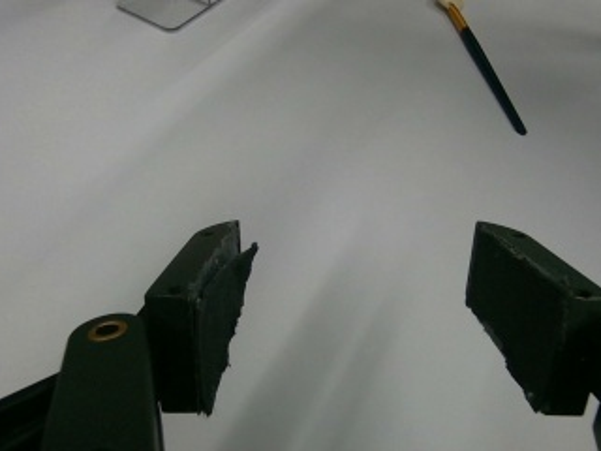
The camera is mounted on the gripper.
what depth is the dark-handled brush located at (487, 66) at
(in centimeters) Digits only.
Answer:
28.9
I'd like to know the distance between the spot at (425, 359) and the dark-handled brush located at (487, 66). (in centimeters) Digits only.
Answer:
22.1
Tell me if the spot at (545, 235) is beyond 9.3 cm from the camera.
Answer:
Yep.
